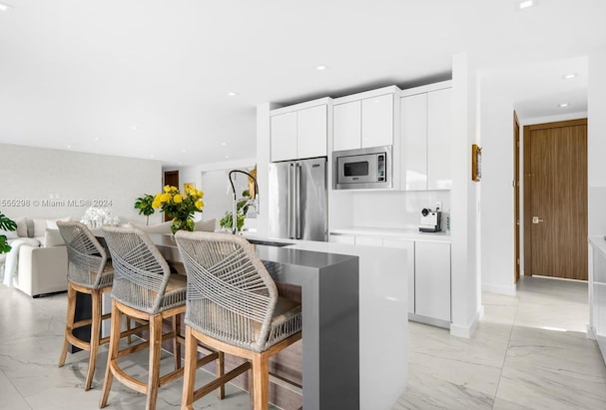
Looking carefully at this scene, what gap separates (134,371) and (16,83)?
331 centimetres

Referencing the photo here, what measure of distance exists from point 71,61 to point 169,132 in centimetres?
312

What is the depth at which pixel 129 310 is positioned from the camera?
185 centimetres

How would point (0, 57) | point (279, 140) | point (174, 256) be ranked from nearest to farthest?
point (174, 256) → point (0, 57) → point (279, 140)

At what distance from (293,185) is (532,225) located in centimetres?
378

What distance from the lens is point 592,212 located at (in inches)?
115

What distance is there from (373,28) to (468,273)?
2.17m

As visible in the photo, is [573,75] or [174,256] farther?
[573,75]

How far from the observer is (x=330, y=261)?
135 centimetres

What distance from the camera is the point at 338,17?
2.39m

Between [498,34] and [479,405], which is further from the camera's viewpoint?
[498,34]

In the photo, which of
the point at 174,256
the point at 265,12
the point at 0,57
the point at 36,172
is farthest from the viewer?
the point at 36,172

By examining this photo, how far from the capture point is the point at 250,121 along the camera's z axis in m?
5.51

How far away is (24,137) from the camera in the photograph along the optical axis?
6.64m

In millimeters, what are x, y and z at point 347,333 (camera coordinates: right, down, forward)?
(177, 508, 1386)

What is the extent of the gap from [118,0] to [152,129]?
13.2 feet

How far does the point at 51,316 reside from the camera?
3.59 meters

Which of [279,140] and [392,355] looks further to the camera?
[279,140]

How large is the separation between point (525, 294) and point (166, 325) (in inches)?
161

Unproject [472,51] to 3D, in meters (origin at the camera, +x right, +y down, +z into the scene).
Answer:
(1.44, -1.30, 2.97)

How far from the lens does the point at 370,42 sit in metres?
2.77

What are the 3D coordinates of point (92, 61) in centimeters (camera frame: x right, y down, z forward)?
(-187, -128, 312)

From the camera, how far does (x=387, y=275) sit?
182cm
